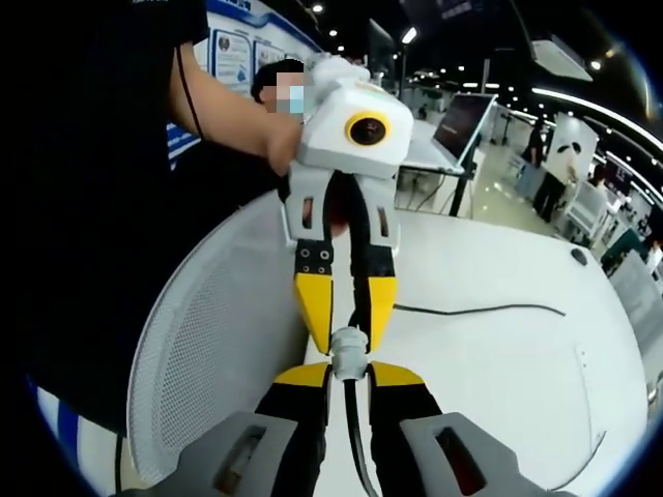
Who's farther from the camera here, point (x=365, y=93) or point (x=454, y=360)?
point (x=454, y=360)
Depth check: which is nearer the camera, point (x=488, y=186) or point (x=196, y=323)?
point (x=196, y=323)
Can you see whether point (x=465, y=151) or point (x=384, y=133) is farther from the camera?
point (x=465, y=151)
Estimate the camera's range to point (x=515, y=321). Round it.
32 centimetres
distance point (x=454, y=360) and point (x=465, y=151)
Round it.
49 centimetres
